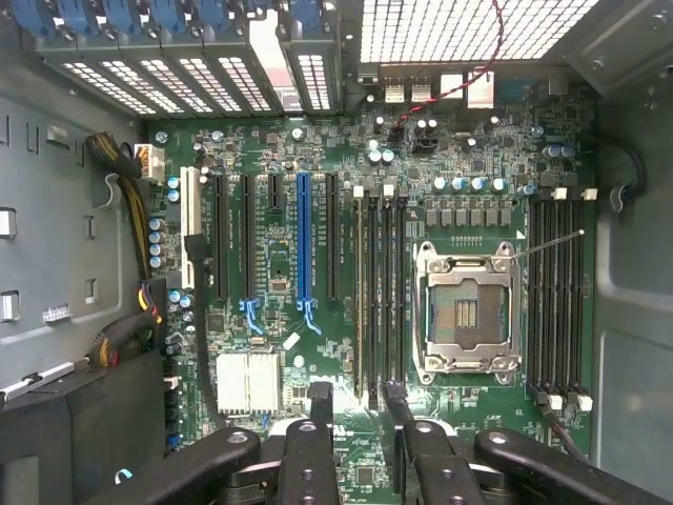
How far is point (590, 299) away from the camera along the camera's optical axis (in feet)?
0.968

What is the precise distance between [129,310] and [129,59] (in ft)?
0.551

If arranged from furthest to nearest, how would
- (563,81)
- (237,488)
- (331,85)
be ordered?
(563,81)
(331,85)
(237,488)

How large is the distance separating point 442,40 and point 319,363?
225 mm

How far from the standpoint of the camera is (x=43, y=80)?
21.1cm

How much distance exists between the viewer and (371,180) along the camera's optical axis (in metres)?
0.297

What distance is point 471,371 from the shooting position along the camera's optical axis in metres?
0.296

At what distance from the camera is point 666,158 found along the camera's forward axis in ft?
0.766

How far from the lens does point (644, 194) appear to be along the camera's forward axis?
252 millimetres

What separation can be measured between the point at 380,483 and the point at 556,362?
6.18 inches

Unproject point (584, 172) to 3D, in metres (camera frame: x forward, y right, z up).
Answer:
(0.294, 0.178, 0.061)

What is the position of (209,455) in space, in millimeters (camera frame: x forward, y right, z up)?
(89, -27, -43)

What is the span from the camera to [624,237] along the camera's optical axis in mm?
272

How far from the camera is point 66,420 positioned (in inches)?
7.54

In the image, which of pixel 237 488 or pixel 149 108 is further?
pixel 149 108

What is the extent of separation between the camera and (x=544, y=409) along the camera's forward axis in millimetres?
281

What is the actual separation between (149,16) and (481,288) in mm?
255

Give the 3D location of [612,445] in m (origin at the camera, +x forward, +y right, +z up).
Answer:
(0.279, 0.189, -0.128)

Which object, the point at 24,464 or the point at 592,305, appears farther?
the point at 592,305

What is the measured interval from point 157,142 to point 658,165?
12.95 inches

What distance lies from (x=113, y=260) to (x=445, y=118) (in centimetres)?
24.9

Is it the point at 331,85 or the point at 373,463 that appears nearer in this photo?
the point at 331,85

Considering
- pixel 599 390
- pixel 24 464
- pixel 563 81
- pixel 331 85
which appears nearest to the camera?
pixel 24 464
